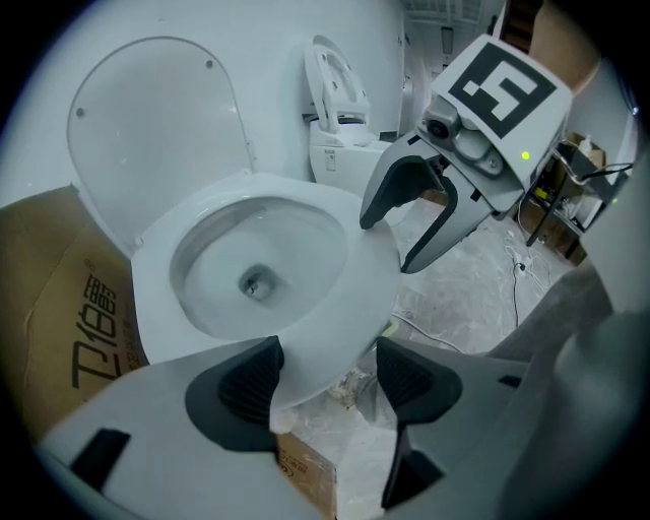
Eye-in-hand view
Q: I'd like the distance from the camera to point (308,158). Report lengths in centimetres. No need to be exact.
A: Approximately 78 centimetres
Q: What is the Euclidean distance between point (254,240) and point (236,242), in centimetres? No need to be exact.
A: Approximately 5 centimetres
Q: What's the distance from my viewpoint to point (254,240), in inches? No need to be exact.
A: Approximately 15 inches
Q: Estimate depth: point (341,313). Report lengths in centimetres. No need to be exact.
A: Approximately 11 centimetres
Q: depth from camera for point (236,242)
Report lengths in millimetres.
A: Approximately 353 millimetres
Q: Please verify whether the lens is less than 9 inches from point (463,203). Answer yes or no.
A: Yes
